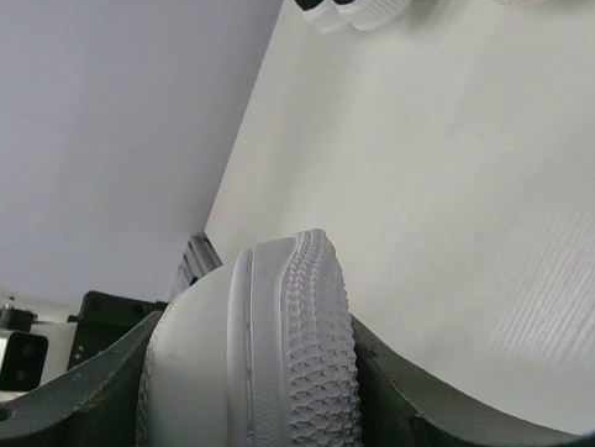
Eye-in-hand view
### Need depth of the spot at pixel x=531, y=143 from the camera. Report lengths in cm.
34.2 centimeters.

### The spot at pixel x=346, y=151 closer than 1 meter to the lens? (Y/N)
Y.

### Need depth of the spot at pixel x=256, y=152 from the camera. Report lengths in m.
0.775 meters.

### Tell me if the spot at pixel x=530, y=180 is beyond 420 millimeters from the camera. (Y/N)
N.

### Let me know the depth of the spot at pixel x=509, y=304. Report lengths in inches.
12.8 inches.

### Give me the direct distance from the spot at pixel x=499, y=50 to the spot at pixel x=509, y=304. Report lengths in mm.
197 millimeters.

